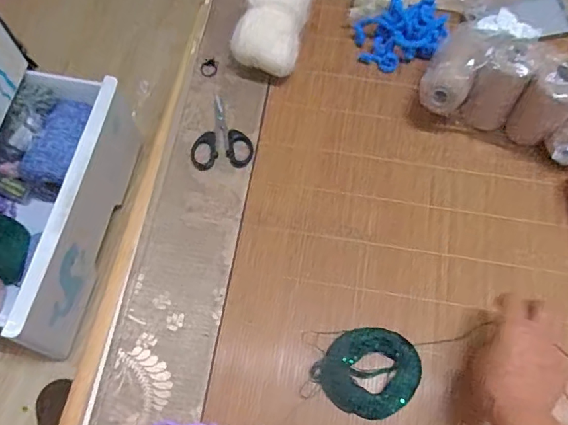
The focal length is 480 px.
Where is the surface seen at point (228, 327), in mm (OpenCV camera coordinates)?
(-62, 131, 527)

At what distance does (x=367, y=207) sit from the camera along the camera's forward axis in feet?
1.954

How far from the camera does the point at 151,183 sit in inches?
24.27

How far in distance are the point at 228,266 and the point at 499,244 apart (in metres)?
0.326

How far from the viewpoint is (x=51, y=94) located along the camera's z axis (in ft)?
3.568

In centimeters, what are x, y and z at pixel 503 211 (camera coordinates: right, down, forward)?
(27.2, 0.1, 59.2)

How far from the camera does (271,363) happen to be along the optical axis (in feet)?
1.660

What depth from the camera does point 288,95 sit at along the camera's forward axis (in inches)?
26.45

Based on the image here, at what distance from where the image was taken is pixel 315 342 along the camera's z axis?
512 mm

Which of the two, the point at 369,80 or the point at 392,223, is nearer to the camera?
the point at 392,223

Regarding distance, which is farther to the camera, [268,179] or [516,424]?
[268,179]

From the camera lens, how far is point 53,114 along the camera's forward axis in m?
1.087

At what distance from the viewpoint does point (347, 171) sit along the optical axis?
622 millimetres

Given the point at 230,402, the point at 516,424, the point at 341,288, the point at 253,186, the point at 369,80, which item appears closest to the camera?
the point at 516,424

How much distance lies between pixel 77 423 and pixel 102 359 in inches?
2.73

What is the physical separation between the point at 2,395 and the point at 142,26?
3.703 ft

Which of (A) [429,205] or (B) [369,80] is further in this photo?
(B) [369,80]

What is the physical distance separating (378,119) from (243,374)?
14.79 inches

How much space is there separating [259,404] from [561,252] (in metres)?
0.400

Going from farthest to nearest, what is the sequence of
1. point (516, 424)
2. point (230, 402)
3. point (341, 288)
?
point (341, 288) > point (230, 402) > point (516, 424)

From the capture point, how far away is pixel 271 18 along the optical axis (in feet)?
2.120

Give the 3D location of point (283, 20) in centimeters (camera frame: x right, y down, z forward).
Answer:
(-0.1, -24.4, 65.0)

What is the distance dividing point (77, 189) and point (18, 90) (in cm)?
30.1
